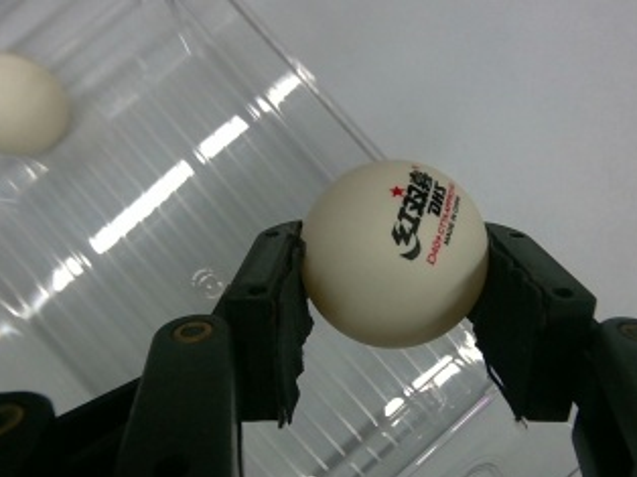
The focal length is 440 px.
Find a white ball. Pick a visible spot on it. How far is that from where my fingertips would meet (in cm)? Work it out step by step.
Where the fingertips would meet: pixel (386, 273), depth ~ 11.4 cm
White ball: pixel (7, 100), depth ~ 16.7 cm
Ahead = object depth - fingertip depth = 16.7 - 11.4 = 5.3 cm
Right of the fingertips ~ -14.0 cm
Down from the fingertips ~ -6.2 cm
Straight-line distance = sqrt(ahead**2 + right**2 + down**2) = sqrt(5.3**2 + (-14.0)**2 + (-6.2)**2) = 16.2 cm
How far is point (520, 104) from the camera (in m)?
0.213
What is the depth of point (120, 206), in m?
0.203
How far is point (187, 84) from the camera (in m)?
0.206
